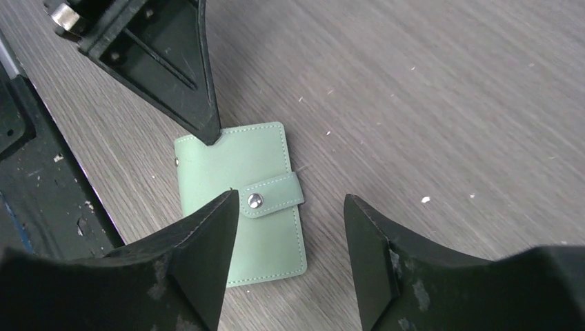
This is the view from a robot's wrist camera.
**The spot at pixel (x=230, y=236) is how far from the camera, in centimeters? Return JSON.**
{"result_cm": 13.4}

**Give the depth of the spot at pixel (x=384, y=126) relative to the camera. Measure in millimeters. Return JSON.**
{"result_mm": 213}

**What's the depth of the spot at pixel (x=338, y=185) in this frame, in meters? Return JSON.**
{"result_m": 0.209}

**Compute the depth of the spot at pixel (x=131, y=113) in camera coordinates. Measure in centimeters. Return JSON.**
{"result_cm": 25.1}

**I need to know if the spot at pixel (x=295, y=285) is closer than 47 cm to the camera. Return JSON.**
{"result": true}

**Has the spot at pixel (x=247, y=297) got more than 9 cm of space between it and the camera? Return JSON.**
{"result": true}

